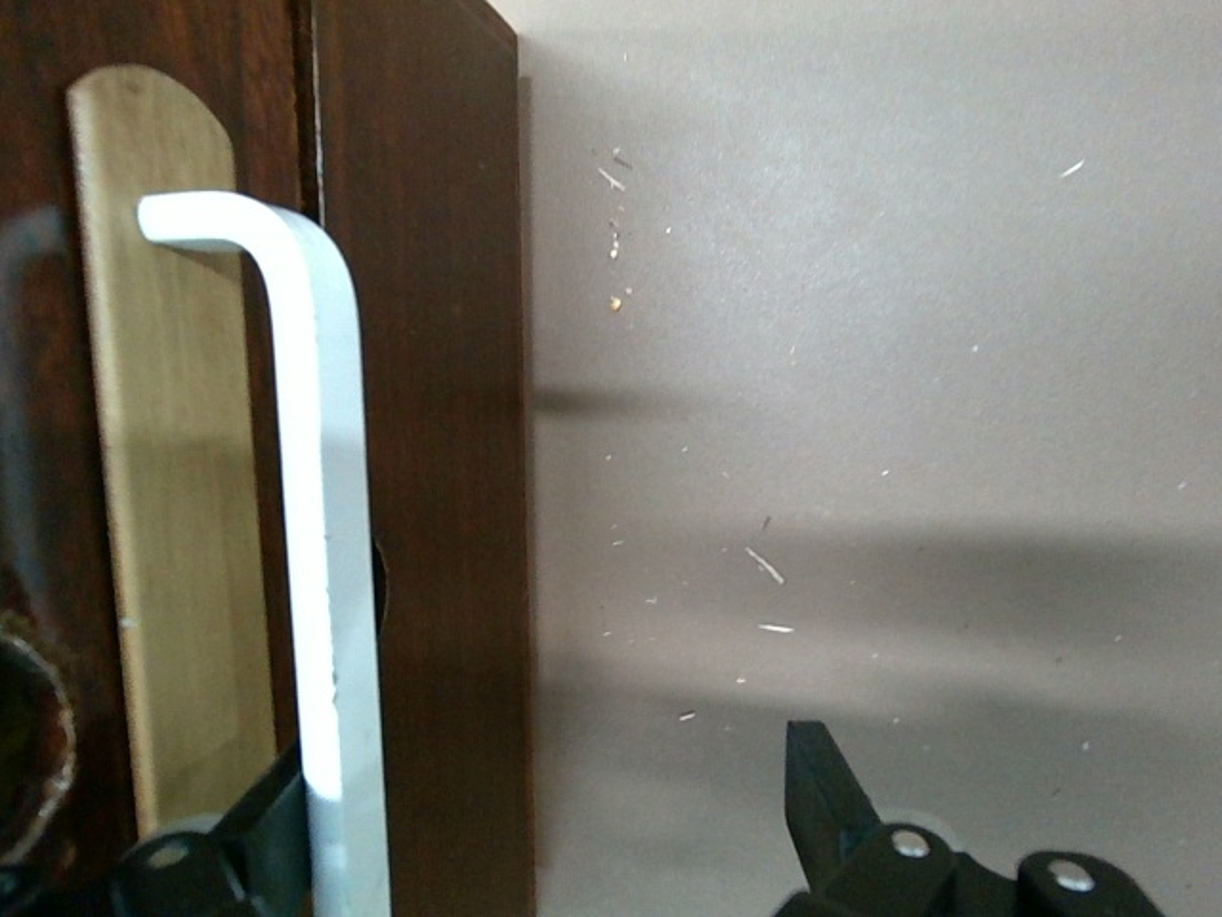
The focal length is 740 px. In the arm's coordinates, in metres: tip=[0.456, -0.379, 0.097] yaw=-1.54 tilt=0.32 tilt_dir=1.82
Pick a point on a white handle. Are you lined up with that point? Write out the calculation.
White handle: at (316, 333)
Going straight down, the gripper lands at: (680, 594)
Offset right in the picture ≈ -0.024 m
Offset up in the picture ≈ 0.091 m
Picture right, in the arm's axes = (cos(yaw), sin(yaw)) = (cos(-1.54), sin(-1.54)) = (0.031, -1.000)
Picture up, in the arm's axes = (-sin(yaw), cos(yaw)) = (1.000, 0.031)
Move = offset right * picture right + offset up * picture up = -0.024 * (0.031, -1.000) + 0.091 * (1.000, 0.031) = (0.090, 0.027) m
Target = tip + move = (0.456, -0.379) + (0.090, 0.027) = (0.546, -0.352) m
Length of the move = sqrt(0.090^2 + 0.027^2) = 0.094 m
Lined up (within 0.02 m)? 0.094 >= 0.02, so no
